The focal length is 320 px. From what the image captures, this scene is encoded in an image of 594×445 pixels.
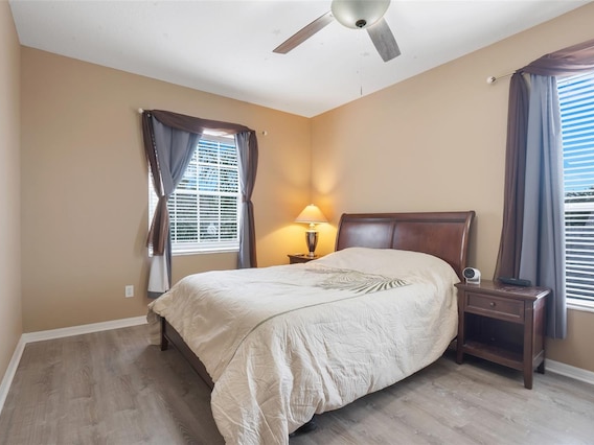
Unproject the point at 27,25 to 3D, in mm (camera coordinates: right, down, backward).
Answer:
(-2197, -1607, -2575)

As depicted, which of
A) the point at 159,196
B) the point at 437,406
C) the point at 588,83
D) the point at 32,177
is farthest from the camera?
the point at 159,196

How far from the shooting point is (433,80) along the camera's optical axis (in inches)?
130

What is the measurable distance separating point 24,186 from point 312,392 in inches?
121

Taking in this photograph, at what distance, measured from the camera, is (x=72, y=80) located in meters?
3.08

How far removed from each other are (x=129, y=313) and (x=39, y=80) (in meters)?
2.41

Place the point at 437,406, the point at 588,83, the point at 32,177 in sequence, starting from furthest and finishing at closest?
the point at 32,177, the point at 588,83, the point at 437,406

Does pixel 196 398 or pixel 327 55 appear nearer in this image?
pixel 196 398

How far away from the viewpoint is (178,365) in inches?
98.2

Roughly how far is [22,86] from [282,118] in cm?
288

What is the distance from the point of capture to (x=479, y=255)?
2.96 m

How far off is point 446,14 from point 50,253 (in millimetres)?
3951

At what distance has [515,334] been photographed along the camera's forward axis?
2.63 m

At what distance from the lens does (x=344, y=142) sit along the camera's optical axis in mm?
4281

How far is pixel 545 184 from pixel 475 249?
78 cm

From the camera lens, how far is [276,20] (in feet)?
8.25

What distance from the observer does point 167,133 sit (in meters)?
3.55

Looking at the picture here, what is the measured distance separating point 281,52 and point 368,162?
1.92m

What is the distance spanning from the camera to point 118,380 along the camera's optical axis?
224 cm

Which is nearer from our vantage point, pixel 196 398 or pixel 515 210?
pixel 196 398

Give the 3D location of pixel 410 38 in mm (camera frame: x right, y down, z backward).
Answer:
(962, -1567, -2756)

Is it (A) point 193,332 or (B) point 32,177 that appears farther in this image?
(B) point 32,177

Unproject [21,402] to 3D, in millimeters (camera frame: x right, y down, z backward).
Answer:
(-1699, 1112, -1944)
